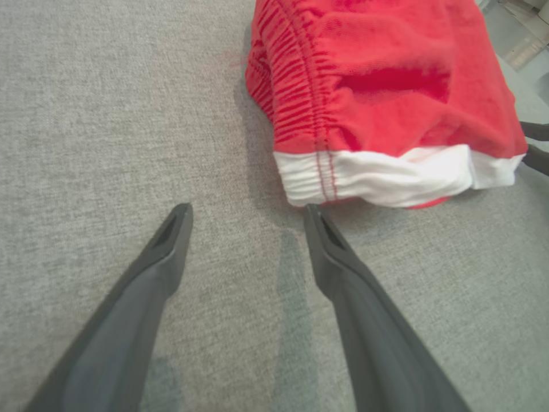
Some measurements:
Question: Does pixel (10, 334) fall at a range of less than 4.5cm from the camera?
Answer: No.

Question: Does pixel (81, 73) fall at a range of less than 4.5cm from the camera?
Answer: No.

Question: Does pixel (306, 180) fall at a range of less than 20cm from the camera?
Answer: Yes.

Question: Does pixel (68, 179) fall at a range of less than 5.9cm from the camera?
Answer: No.

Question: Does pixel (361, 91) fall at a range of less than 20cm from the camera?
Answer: Yes.

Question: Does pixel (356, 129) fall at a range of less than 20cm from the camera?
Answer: Yes.

